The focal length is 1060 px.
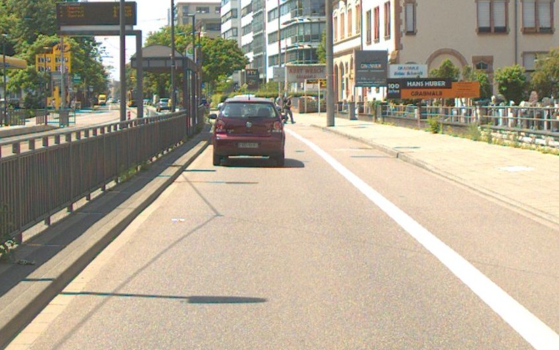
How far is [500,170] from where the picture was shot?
2114 centimetres

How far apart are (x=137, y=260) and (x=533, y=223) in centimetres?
541

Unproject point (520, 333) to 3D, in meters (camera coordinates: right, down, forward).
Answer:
(1.53, 0.96, 6.82)

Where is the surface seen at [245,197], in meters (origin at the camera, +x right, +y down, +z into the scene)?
(-0.50, 0.32, 15.76)

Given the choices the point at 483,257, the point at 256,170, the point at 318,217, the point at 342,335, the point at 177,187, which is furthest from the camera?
the point at 256,170

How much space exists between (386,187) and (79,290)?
10.3 meters

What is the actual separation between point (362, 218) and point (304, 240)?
2189 mm

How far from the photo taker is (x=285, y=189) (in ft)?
57.1

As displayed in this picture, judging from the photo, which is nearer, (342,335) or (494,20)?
(342,335)

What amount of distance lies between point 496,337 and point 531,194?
9609mm

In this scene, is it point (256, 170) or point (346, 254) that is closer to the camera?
point (346, 254)

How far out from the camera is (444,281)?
339 inches

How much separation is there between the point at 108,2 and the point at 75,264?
1358 centimetres

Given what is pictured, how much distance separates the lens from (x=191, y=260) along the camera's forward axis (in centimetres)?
970

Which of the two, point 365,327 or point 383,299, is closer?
point 365,327

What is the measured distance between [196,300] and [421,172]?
572 inches

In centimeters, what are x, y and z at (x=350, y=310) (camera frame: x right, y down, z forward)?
(49, 89, 748)

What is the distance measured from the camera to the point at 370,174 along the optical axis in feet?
68.1

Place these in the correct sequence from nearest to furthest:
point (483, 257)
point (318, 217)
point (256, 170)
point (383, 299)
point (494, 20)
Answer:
point (383, 299) < point (483, 257) < point (318, 217) < point (256, 170) < point (494, 20)

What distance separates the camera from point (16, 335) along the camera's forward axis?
665 centimetres

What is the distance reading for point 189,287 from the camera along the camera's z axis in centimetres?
826

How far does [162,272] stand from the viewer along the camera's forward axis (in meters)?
9.02

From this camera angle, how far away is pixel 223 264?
31.2 feet
